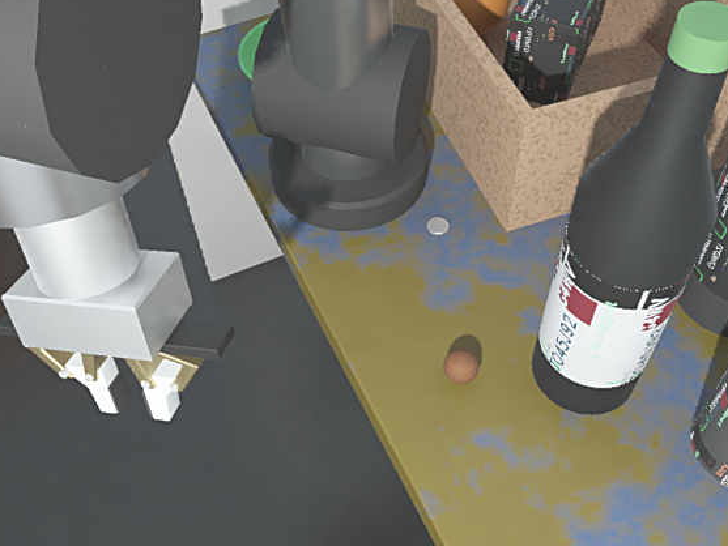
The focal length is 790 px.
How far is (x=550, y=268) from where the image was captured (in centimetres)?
64.3

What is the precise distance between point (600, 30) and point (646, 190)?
19.22 inches

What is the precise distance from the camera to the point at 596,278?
45.0 cm

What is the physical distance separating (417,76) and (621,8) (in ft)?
1.143

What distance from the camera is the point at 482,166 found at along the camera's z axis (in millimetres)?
675

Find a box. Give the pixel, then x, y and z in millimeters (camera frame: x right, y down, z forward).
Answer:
(557, 22), at (169, -219, 688)

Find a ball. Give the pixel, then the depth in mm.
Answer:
[462,366], 562 mm

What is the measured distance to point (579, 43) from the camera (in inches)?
28.13

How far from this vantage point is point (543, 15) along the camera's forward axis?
2.282 ft

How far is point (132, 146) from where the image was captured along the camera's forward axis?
299mm

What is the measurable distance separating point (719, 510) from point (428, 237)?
298 millimetres

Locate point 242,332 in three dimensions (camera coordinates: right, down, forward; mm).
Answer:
(-238, 116, 1550)

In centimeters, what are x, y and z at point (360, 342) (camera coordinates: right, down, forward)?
(-0.3, 5.3, 60.5)

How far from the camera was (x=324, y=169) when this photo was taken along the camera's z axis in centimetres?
65.7

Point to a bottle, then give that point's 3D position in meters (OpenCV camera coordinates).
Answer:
[638, 225], at (0.143, -0.025, 0.411)

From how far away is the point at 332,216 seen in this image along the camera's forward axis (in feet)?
2.147
